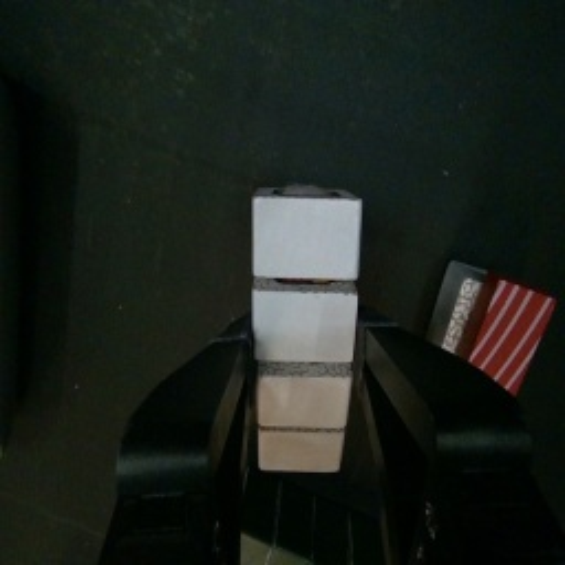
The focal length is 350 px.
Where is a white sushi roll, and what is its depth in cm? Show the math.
Position in the image: (307, 299)
Opposite edges: (252, 320), (354, 320)
Size in the image = 354 - 252 = 102 px
Physical size: about 3.4 cm
Depth = focal length * physical size / size in the image = 350 * 3.4 / 102 = 11.7 cm
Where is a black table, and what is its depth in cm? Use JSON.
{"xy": [111, 199], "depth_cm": 18.3}
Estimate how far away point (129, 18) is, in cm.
16.2
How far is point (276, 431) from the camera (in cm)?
12.7
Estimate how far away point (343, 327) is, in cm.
11.8
